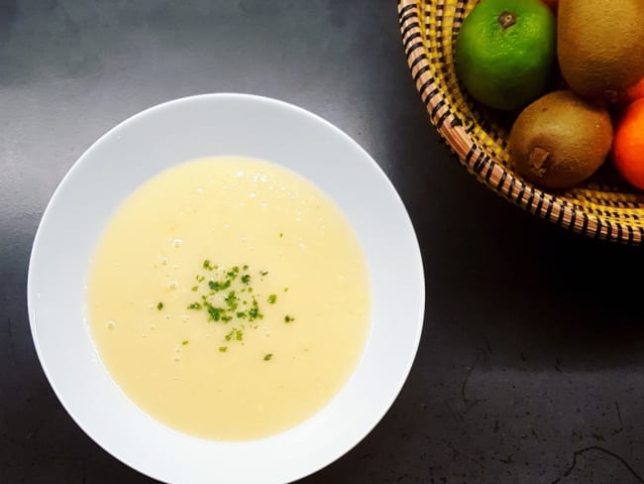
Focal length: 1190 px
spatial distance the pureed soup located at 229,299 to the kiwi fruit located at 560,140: 204mm
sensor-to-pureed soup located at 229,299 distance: 675mm
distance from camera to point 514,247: 704mm
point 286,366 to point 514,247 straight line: 153mm
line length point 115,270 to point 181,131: 88mm
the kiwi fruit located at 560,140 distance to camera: 622mm
